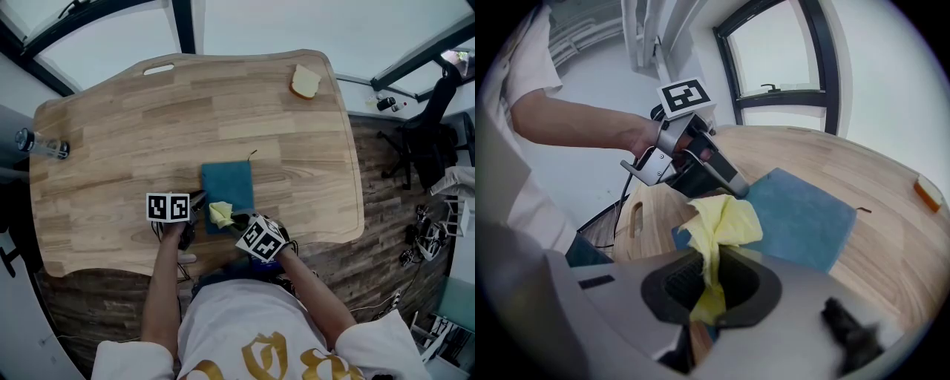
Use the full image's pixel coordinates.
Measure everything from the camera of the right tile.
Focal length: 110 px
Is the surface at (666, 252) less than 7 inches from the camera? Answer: Yep.
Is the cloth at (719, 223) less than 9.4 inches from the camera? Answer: Yep.
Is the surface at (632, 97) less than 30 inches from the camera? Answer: Nope.
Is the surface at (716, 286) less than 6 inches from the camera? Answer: Yep.
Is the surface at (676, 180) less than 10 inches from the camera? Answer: Yep.
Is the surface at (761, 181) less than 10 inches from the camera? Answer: Yep.
